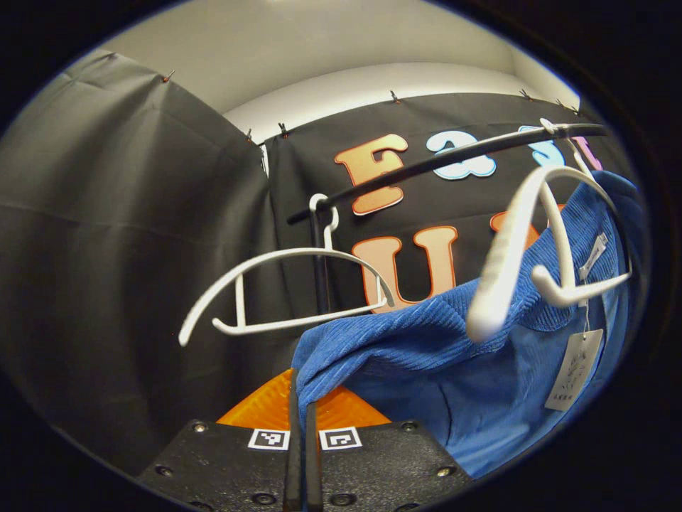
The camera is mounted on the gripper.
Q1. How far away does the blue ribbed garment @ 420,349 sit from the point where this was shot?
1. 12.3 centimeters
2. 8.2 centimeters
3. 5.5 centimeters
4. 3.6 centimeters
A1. 1

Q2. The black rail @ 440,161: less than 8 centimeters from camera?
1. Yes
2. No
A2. 2

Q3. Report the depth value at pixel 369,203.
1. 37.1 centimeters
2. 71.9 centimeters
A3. 2

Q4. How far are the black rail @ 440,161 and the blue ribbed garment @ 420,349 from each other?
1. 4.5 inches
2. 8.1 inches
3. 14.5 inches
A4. 2

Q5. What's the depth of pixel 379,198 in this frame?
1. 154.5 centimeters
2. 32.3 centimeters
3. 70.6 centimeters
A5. 3

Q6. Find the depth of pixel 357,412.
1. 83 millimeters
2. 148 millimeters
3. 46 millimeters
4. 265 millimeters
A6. 1

